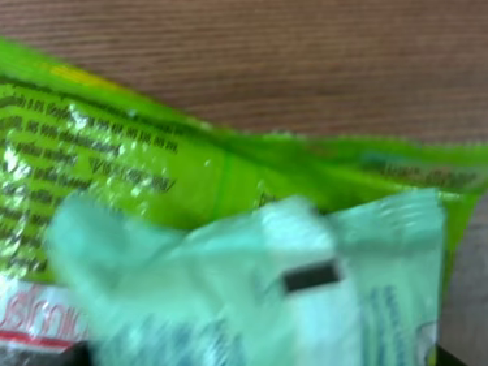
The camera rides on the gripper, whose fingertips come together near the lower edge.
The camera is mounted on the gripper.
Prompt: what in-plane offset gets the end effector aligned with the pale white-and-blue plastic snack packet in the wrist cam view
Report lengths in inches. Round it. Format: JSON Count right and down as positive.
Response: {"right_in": 0, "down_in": -1}

